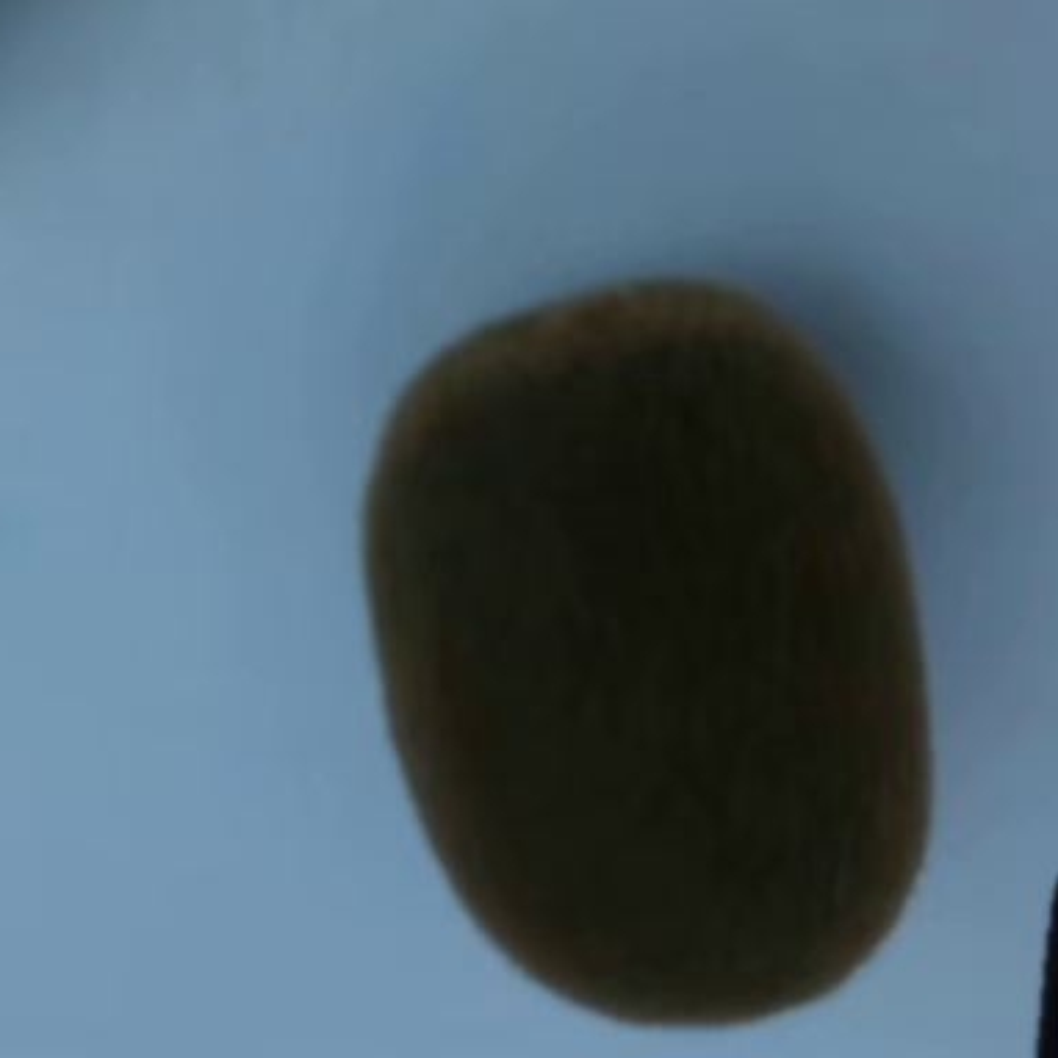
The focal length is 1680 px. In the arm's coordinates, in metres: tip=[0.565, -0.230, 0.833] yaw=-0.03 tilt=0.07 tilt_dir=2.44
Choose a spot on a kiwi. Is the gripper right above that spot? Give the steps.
Kiwi: pixel (652, 652)
Going straight down, the gripper lands at: (486, 650)
Gap right in the picture ≈ 0.017 m
Gap up in the picture ≈ 0.002 m
Picture right, in the arm's axes = (cos(yaw), sin(yaw)) = (cos(-0.03), sin(-0.03)) = (1.000, -0.030)
Picture up, in the arm's axes = (-sin(yaw), cos(yaw)) = (0.030, 1.000)
Move = gap right × picture right + gap up × picture up = 0.017 × (1.000, -0.030) + 0.002 × (0.030, 1.000) = (0.017, 0.001) m
Target = tip + move = (0.565, -0.230) + (0.017, 0.001) = (0.582, -0.229) m
Distance to move = √(0.017² + 0.001²) = 0.017 m
Lined up (within 0.02 m)? 0.017 < 0.02, so yes
